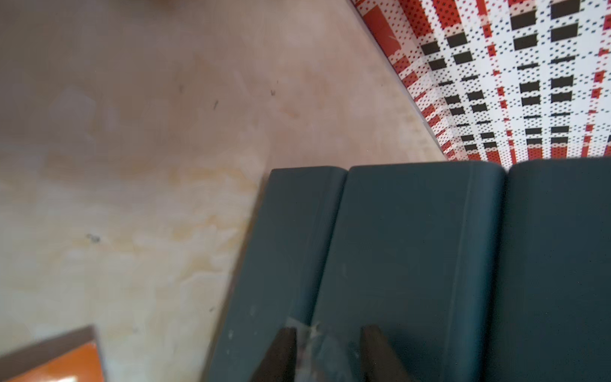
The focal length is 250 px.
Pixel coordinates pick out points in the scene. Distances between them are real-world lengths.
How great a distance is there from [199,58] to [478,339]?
19.2cm

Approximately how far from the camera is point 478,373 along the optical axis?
0.076 meters

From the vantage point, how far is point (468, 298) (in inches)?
3.14

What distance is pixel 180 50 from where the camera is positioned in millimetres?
155

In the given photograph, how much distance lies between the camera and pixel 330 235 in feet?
0.452

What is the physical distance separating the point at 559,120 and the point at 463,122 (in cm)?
12.7

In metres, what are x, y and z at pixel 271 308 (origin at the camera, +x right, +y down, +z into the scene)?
(-0.018, 0.062, 0.141)

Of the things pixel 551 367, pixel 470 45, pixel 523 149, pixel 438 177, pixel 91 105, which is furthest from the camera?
pixel 523 149

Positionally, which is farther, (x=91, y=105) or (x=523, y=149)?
(x=523, y=149)

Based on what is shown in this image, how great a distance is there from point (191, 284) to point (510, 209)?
0.563ft

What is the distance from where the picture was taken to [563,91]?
0.307 meters

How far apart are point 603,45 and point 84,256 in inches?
18.61

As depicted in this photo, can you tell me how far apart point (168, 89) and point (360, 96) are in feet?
0.644

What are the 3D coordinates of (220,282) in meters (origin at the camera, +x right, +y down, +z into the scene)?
(-0.057, 0.059, 0.175)

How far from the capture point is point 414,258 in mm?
96

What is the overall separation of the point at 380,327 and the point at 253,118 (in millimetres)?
152

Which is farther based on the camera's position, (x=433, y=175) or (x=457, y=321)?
(x=433, y=175)

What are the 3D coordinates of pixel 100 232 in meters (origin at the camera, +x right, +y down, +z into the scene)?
(-0.101, 0.020, 0.134)

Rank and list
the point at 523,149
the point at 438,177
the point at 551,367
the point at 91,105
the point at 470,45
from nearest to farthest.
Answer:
the point at 551,367 → the point at 438,177 → the point at 91,105 → the point at 470,45 → the point at 523,149

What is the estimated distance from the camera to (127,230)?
14.1 centimetres

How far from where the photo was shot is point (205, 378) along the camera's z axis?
16.8 cm

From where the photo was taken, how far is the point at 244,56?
0.182 meters

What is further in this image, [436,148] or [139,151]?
[436,148]
